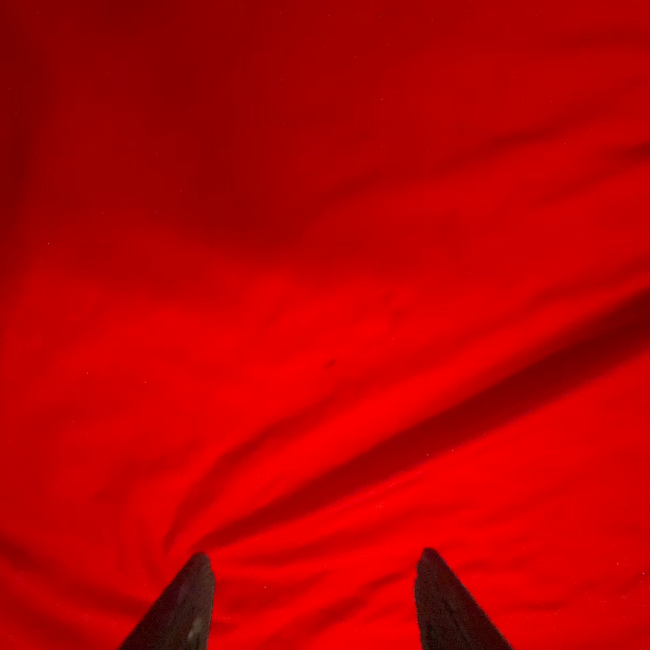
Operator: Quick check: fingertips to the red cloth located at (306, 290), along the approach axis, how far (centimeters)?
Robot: Around 8.6 cm to go.
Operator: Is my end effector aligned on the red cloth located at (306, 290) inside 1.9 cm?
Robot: no
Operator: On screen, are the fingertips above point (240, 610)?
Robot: Yes.
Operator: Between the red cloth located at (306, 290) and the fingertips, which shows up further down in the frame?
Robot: The fingertips are further down in the frame.
